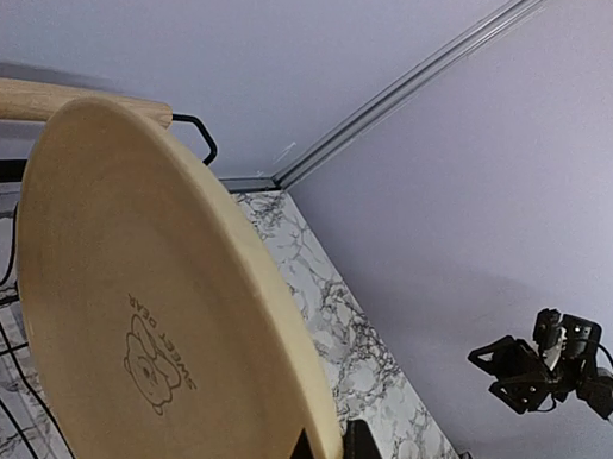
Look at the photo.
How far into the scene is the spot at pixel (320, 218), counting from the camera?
Depth: 0.826 m.
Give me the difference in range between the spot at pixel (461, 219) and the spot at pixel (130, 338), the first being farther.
Depth difference is 0.554 m.
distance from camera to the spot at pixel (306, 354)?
Approximately 0.072 m.
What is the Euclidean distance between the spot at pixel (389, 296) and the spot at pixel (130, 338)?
My estimate is 0.678 m.
